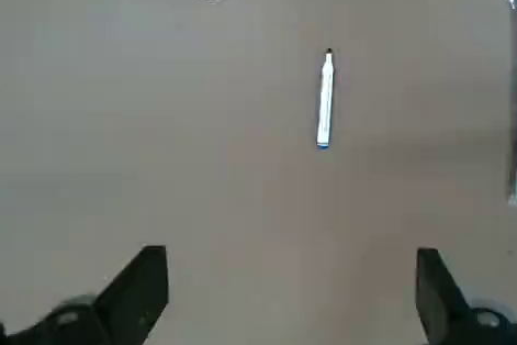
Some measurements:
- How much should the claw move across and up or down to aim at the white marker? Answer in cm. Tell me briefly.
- 1.7 centimeters right and 6.0 centimeters up in the gripper frame.
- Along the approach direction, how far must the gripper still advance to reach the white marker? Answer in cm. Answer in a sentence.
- That'd be 43.7 centimeters.
